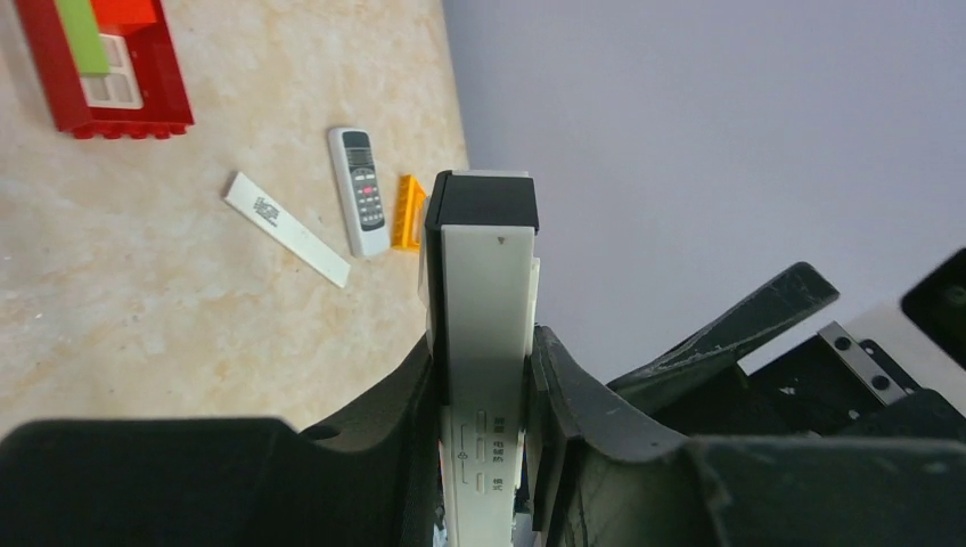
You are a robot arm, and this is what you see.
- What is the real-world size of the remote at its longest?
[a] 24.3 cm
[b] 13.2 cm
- b
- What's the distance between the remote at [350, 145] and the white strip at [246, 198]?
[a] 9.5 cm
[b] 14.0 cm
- b
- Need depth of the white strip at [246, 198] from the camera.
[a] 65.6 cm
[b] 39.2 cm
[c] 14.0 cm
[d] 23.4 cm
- b
